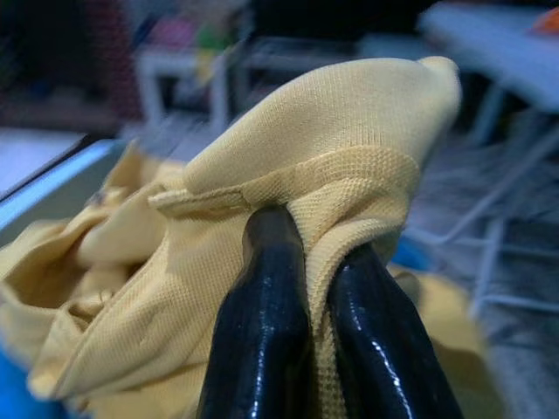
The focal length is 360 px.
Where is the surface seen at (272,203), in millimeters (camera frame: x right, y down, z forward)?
(-3, -2, 94)

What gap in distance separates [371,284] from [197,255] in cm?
5.8

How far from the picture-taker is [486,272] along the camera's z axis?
821 millimetres

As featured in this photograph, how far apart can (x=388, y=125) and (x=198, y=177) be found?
55 millimetres

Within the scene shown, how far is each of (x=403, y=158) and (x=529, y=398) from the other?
100.4 centimetres

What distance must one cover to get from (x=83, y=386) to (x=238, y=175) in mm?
81

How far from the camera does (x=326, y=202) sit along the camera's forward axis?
3.17 inches

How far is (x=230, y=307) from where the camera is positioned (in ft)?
0.204

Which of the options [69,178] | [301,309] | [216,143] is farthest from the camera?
[69,178]

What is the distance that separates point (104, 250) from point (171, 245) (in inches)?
1.71

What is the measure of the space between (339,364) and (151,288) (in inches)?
2.49

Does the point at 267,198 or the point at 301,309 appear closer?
the point at 301,309

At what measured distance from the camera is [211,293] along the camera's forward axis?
101 millimetres

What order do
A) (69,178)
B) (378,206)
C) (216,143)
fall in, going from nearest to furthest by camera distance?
1. (378,206)
2. (216,143)
3. (69,178)

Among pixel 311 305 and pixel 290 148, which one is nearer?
pixel 311 305

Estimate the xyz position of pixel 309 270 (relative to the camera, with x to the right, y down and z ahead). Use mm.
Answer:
(6, 12, 70)

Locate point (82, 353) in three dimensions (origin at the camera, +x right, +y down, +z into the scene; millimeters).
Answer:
(-59, 42, 103)

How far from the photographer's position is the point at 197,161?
105 millimetres

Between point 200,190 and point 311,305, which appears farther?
point 200,190

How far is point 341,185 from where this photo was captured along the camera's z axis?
0.268 feet

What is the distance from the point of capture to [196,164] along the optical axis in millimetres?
104

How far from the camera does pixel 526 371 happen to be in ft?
2.764

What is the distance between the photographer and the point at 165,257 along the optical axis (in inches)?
4.25
